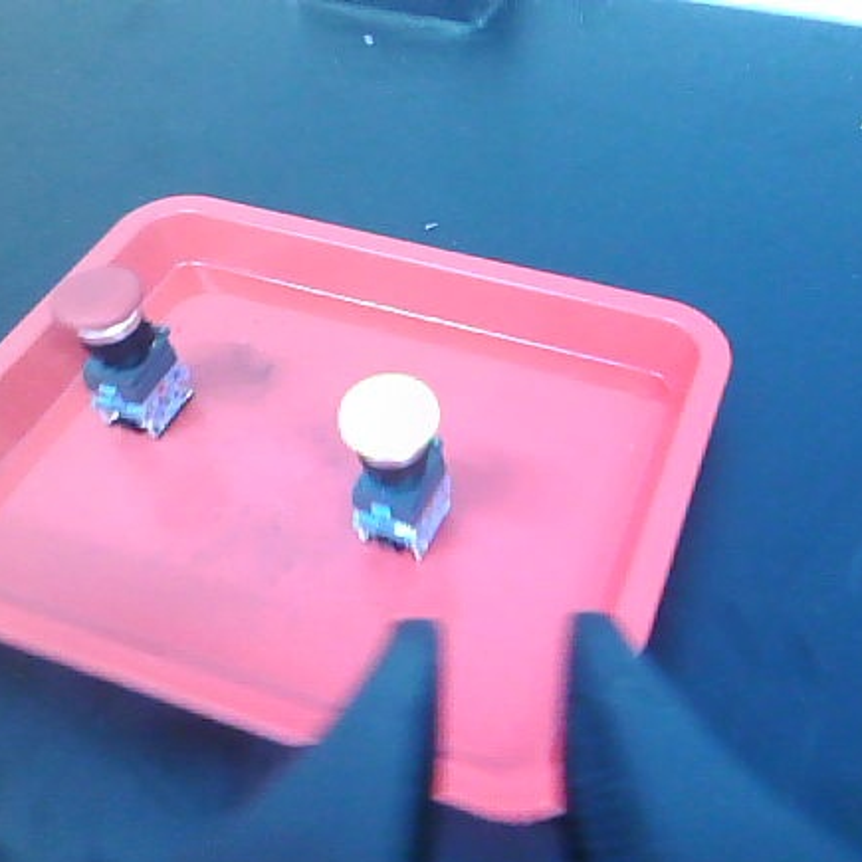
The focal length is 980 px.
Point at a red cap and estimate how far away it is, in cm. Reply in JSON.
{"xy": [96, 302], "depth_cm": 41.6}
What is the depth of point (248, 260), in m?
0.538
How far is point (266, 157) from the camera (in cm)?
62.1
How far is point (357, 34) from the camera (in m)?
0.716
